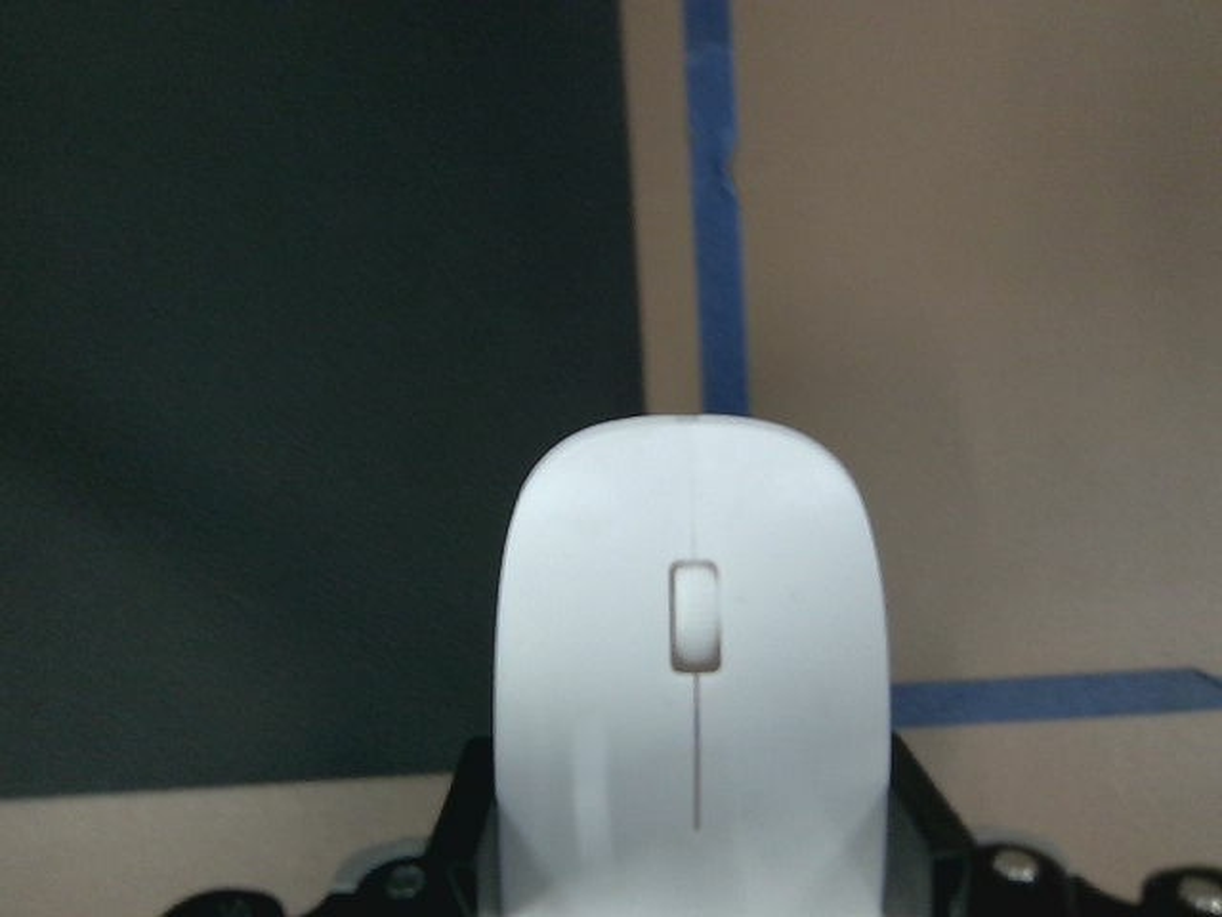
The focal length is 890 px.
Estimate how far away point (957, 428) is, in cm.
19.0
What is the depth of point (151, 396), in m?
0.18
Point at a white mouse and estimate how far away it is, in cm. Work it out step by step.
Location: (694, 717)
Endpoints: (497, 666), (886, 666)
Size in the image = 886 - 497 = 389 px
Real size ≈ 5.9 cm
Distance from the camera = focal length · real size / size in the image = 890 · 5.9 / 389 = 13.5 cm
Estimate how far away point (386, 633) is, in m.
0.19
